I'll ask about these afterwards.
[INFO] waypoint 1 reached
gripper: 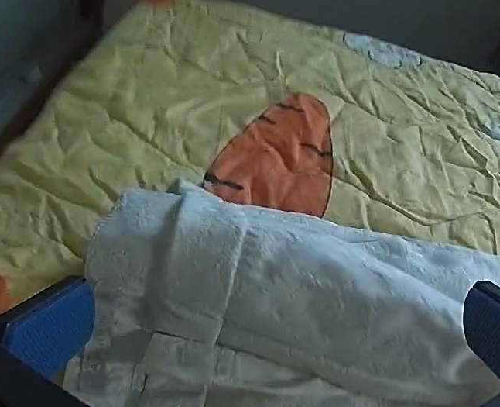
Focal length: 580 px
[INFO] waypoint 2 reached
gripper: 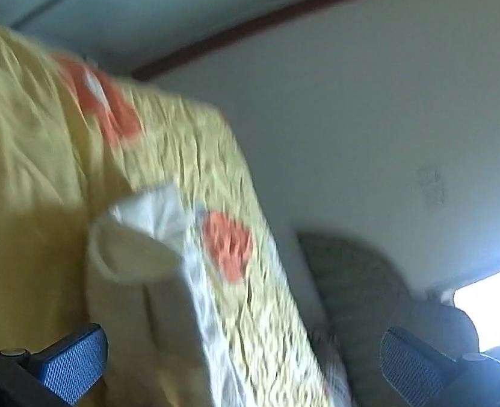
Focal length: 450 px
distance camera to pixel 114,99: 33.7 centimetres
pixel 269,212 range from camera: 162.4 centimetres
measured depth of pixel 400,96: 152.5 centimetres
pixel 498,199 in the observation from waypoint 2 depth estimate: 152.7 centimetres
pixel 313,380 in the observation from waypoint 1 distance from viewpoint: 29.4 centimetres
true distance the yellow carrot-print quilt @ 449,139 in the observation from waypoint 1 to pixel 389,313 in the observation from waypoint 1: 35.1 centimetres
